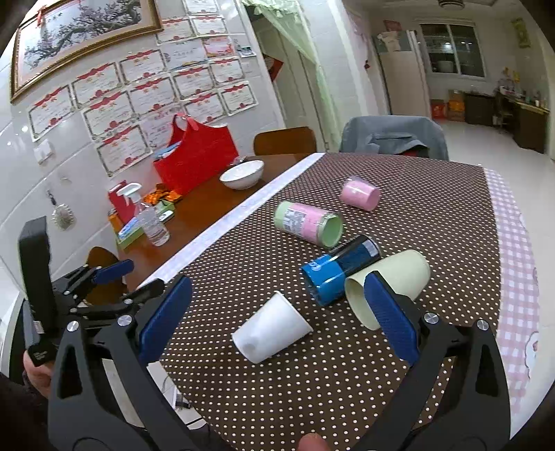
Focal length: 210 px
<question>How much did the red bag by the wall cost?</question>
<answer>I can't tell the bag's price from the photo.</answer>
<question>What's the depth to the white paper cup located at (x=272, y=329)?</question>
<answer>0.226 metres</answer>
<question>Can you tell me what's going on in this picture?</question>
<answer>A black gripper with blue pads reaches over a table where several cylindrical objects lie on their sides, in a room with framed certificates on the wall and a kitchen area in the background.</answer>
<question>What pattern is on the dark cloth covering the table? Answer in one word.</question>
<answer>Dots</answer>
